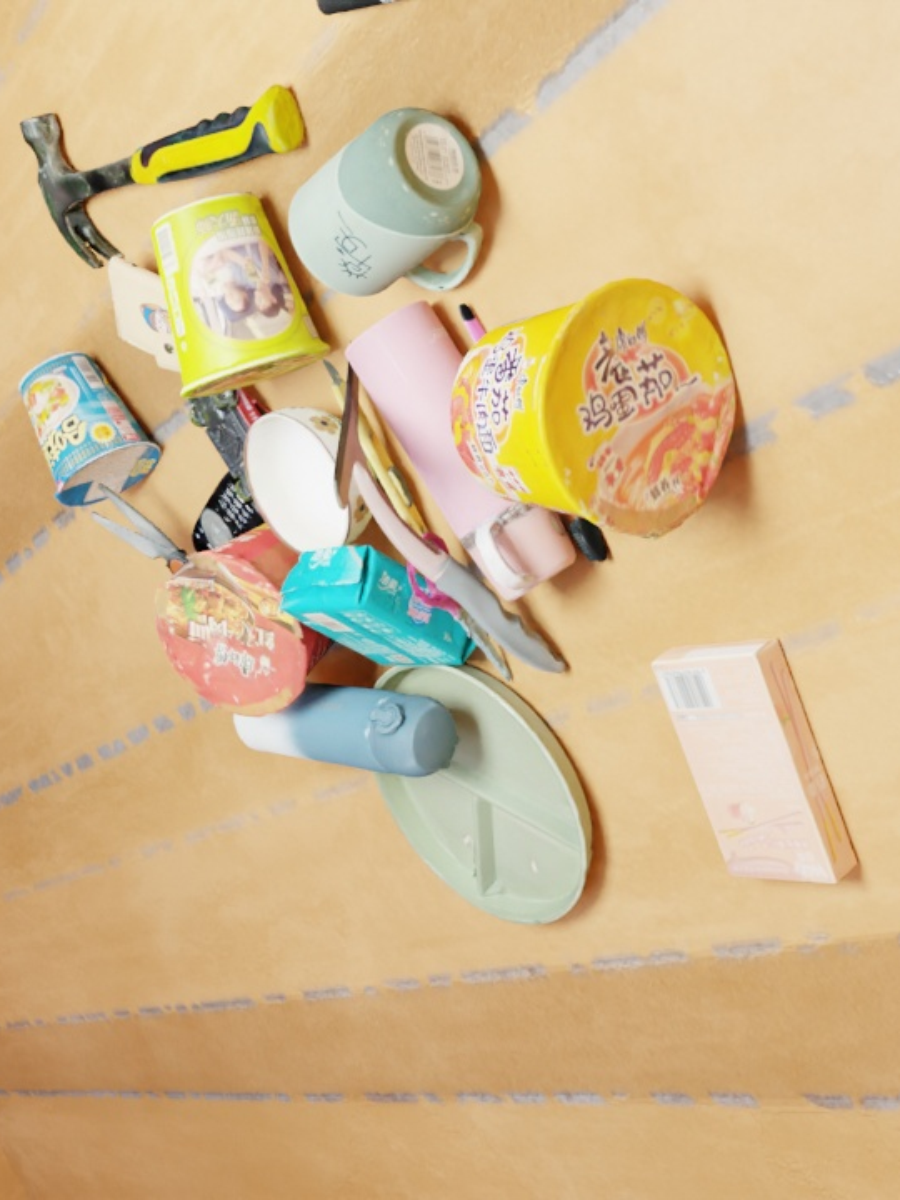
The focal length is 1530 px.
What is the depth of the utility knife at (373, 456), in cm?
108.7
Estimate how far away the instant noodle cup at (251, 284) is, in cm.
108.5
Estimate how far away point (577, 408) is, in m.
0.814
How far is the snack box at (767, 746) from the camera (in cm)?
95.5
